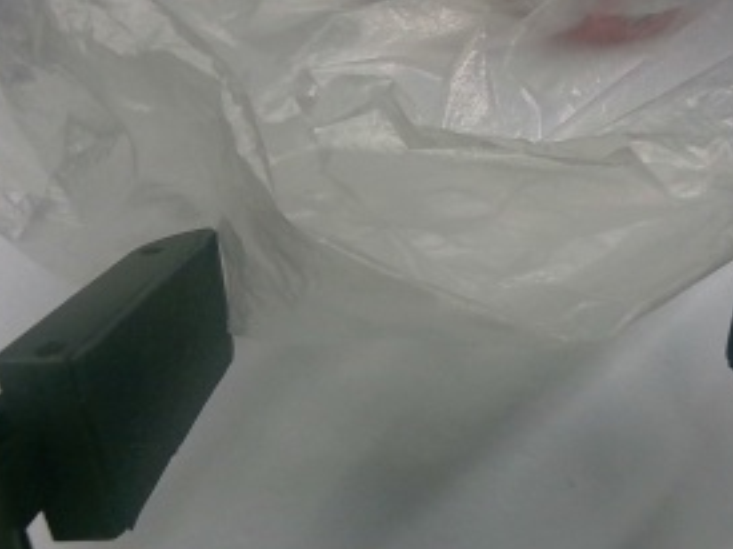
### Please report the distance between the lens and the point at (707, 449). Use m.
0.11m or so.

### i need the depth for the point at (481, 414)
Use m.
Close to 0.12m.

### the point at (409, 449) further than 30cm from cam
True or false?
false

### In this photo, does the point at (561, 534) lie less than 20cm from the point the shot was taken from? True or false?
true

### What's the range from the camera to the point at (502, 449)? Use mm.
Roughly 117mm.

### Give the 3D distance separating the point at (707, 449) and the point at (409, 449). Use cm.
Approximately 6cm.

